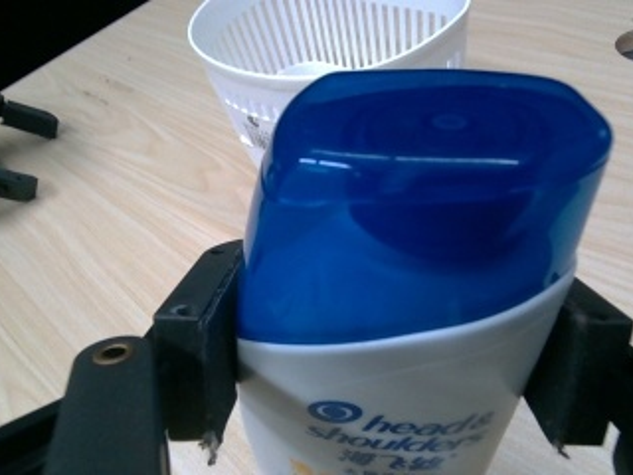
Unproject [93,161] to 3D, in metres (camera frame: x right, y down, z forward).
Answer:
(-0.186, -0.064, 0.363)

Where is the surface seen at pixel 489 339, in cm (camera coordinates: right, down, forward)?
(2.6, 1.5, 6.4)

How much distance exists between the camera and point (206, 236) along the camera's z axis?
0.938 ft

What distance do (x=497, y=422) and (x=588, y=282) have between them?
168 millimetres

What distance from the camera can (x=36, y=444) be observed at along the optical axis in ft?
0.21

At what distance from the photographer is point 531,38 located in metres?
0.34

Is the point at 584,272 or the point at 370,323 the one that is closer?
the point at 370,323

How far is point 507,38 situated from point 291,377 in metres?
0.37

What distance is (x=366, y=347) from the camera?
0.06 meters

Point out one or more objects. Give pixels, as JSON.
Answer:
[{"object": "blue cap", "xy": [424, 204]}]

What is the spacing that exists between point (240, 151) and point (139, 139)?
0.10 metres

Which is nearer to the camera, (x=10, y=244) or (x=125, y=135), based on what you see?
(x=10, y=244)

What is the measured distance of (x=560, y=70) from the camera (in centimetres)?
30.9

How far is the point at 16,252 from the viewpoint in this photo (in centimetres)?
31.7

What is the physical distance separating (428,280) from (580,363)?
1.25 inches

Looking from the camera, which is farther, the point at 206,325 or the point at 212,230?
the point at 212,230

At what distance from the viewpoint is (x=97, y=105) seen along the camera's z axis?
416 mm

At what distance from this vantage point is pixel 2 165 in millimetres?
392
